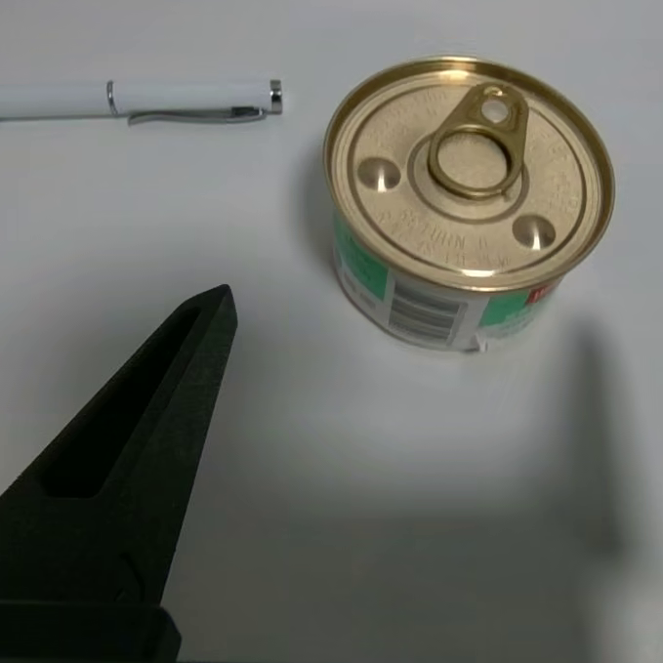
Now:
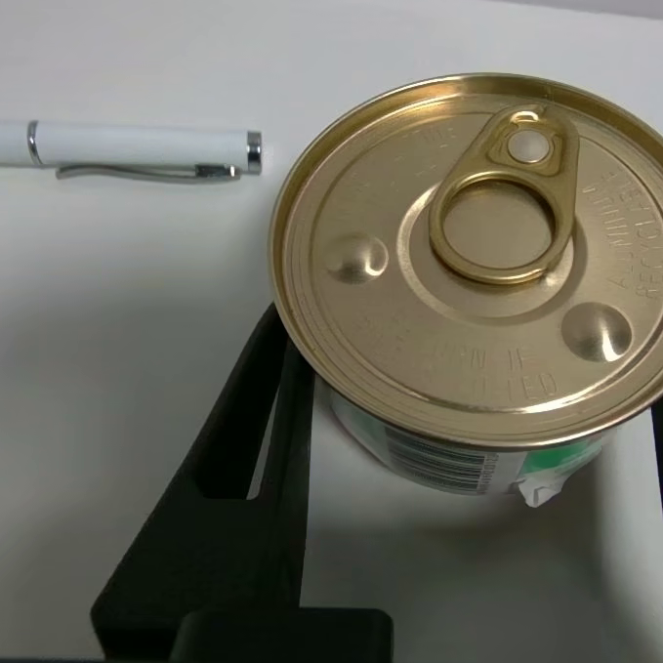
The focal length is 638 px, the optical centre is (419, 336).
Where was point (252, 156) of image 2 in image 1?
[274, 99]
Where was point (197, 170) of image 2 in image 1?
[233, 112]
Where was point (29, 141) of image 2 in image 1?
[108, 96]
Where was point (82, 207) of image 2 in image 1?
[147, 145]
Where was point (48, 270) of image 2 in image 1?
[126, 191]
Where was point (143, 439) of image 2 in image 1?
hidden
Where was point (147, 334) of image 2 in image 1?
[202, 234]
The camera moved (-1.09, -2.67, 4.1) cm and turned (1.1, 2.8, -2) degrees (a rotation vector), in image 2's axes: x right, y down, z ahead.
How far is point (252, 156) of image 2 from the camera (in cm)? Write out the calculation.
Match in image 1: (274, 99)
Lens distortion: small
With the camera's turn undone = (274, 99) rotated by (-1.1, -2.8, 2) degrees = (250, 105)
Parallax in y = 105 − 156 = -51 px
Pixels from centre = 105 − 336 = -231 px
Depth = (focal length × move down − pixels from centre × move ahead) / parallax = (638 × (-2.67) − (-231) × 4.1) / (-51) = (-1703.46 − (-947.1)) / (-51) = -756.36 / (-51) = 14.8 cm
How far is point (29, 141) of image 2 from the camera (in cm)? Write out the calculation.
Match in image 1: (108, 96)
Lens distortion: small
With the camera's turn undone = (108, 96) rotated by (-1.1, -2.8, 2) degrees = (80, 93)
Parallax in x = 80 − 29 = 51 px
Pixels from centre = 80 − 419 = -339 px
Depth = (focal length × move right − pixels from centre × move ahead) / parallax = (638 × (-1.09) − (-339) × 4.1) / 51 = (-695.42 − (-1389.9)) / 51 = 694.48 / 51 = 13.6 cm
